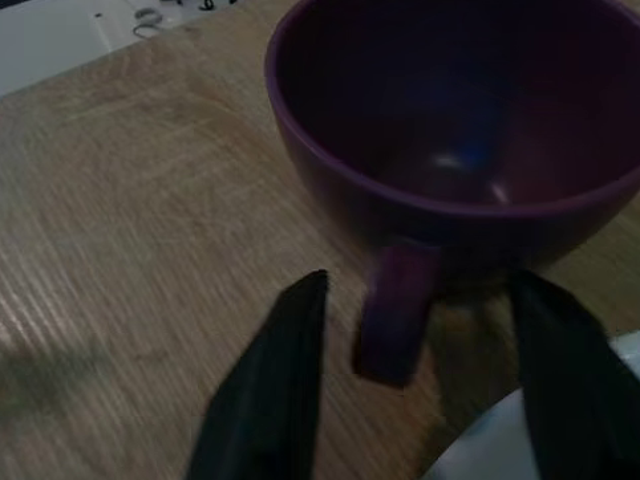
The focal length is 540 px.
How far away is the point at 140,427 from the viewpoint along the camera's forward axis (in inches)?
5.41

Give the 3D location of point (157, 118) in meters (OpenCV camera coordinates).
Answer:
(-0.058, -0.044, 0.196)

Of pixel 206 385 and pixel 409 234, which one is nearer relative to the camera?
pixel 409 234

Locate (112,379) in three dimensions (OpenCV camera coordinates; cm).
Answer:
(-5.3, 3.6, 14.4)

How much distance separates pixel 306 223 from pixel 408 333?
0.076 meters

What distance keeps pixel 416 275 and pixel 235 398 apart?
4.2cm

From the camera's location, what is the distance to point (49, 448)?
0.446 ft

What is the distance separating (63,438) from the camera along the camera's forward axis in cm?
13.7

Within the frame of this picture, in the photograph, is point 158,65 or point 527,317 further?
point 158,65

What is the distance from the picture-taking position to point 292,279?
0.517 feet

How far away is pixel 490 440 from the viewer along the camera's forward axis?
105 mm

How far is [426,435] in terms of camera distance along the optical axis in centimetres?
13.0

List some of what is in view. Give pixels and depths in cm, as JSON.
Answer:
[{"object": "purple cup", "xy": [474, 120], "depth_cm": 17.3}]

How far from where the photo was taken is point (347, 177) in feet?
0.325

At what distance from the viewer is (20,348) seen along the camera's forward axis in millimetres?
150

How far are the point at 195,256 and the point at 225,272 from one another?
11mm

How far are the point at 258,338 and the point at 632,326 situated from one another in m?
0.112

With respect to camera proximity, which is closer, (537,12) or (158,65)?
(537,12)
